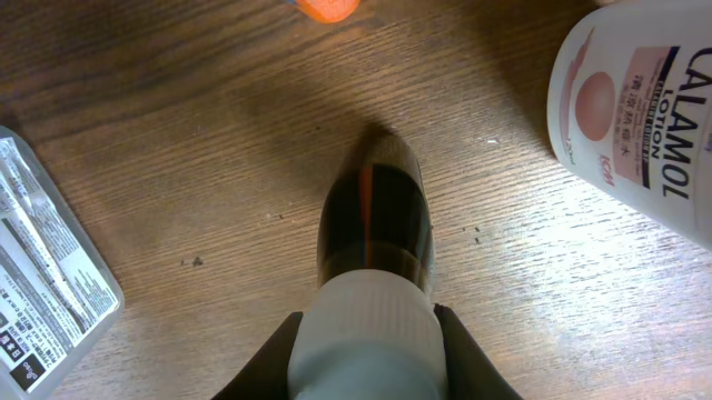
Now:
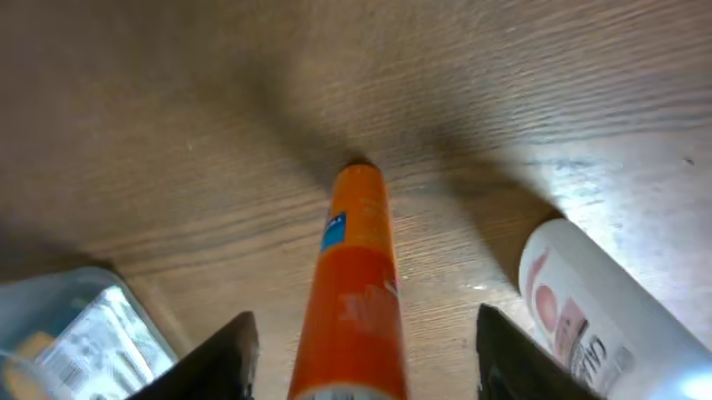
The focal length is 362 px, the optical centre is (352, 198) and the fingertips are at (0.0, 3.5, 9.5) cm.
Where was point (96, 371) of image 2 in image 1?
out of view
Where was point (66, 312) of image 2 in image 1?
out of view
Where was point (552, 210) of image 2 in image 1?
[587, 6]
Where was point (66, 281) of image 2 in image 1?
out of view
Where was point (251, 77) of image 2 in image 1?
out of view
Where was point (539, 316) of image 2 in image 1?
[580, 132]
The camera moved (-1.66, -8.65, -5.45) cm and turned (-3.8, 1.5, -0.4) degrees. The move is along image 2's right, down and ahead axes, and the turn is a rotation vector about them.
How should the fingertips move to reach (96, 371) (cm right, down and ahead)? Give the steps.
In image 1: out of view, so can't triangulate
Depth by eye ≈ 17.6 cm
Right of the camera ≈ -12.6 cm
Down from the camera ≈ 8.5 cm
From the fingertips = (right, down, depth) - fingertips = (-12.6, 8.5, 17.6) - (0.0, 3.5, 9.5) = (-12.6, 5.0, 8.1) cm
Between the fingers? no
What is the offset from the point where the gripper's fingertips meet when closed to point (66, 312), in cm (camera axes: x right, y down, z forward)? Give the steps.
In image 1: out of view, so can't triangulate
Depth by eye ≈ 17.5 cm
Right of the camera ≈ -14.0 cm
Down from the camera ≈ 5.6 cm
From the fingertips = (right, down, depth) - fingertips = (-14.0, 5.6, 17.5) - (0.0, 3.5, 9.5) = (-14.0, 2.1, 8.0) cm
Between the fingers? no
